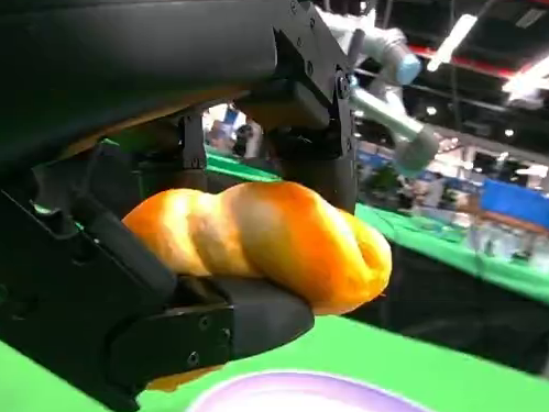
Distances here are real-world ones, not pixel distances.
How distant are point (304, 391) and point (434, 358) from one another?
0.242 m

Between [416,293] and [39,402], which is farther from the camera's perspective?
[416,293]

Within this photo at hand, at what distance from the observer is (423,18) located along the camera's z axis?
4.773 metres

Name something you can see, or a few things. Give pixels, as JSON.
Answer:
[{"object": "bread", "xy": [263, 246]}]

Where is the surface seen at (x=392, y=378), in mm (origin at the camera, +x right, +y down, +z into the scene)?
(107, 157, 392)

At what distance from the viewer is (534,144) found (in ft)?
15.952

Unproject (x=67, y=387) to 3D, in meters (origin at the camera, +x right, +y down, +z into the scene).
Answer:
(-0.121, 0.107, 0.257)

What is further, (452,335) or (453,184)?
(453,184)

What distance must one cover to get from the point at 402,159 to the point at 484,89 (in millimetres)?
4281

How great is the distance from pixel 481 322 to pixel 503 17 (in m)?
4.311

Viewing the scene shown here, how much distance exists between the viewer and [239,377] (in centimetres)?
25.8

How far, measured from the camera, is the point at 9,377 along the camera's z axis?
25.2 centimetres

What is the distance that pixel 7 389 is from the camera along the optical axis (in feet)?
0.791

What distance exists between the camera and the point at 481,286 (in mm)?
821

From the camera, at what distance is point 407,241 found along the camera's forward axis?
34.30 inches

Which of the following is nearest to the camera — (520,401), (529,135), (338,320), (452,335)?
(520,401)

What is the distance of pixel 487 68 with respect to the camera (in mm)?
4884

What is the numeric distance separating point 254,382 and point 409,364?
23.2 centimetres
